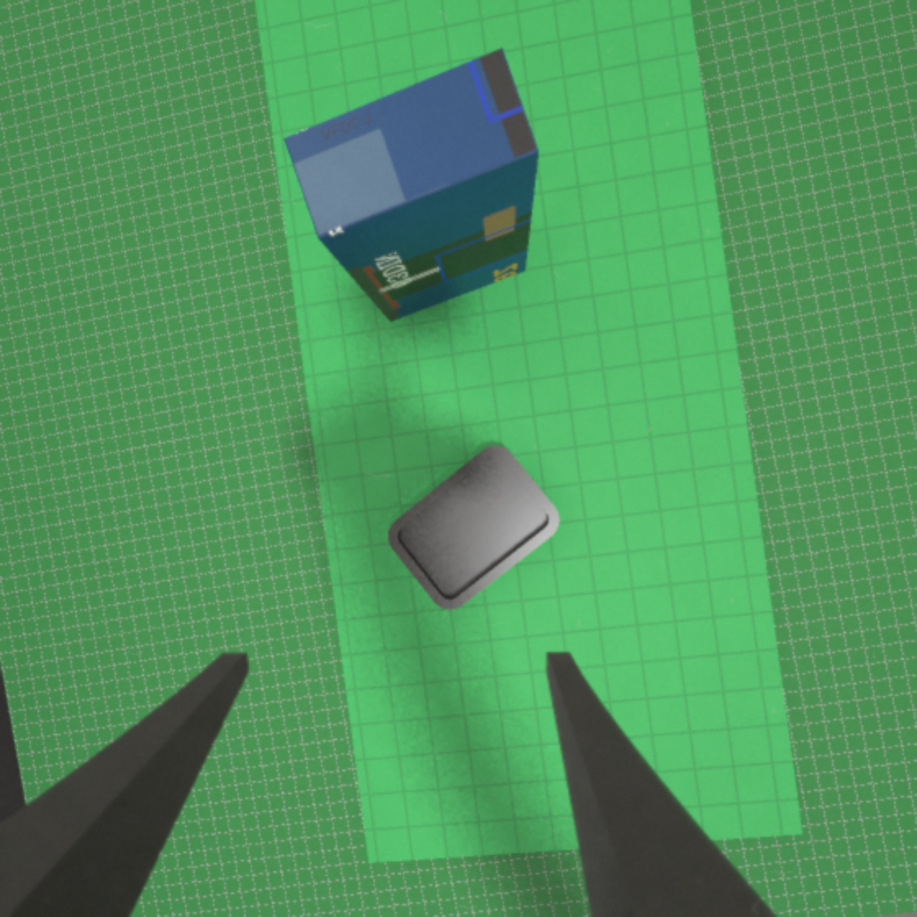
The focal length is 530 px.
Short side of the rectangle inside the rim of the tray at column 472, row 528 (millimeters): 54
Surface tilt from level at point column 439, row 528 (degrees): 0
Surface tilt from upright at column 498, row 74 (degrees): 90
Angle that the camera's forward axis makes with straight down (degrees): 5
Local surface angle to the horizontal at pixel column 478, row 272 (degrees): 90
